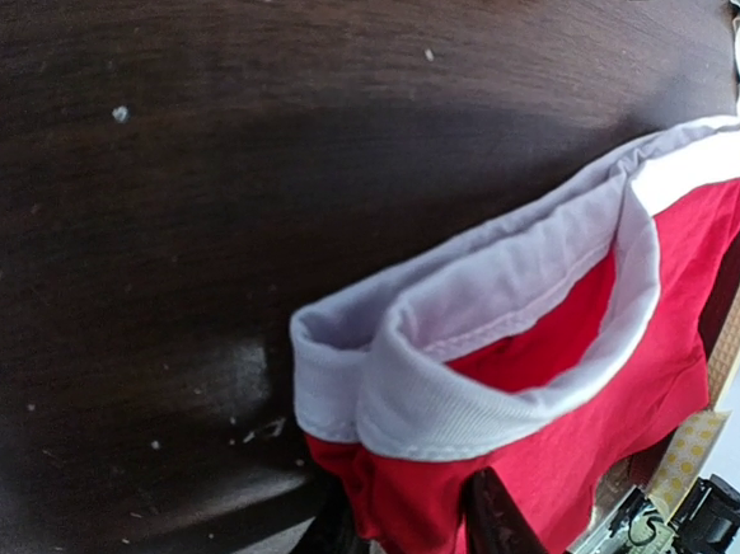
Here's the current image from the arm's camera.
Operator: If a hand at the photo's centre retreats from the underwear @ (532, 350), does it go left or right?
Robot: left
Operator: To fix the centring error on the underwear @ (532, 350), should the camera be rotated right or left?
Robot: right
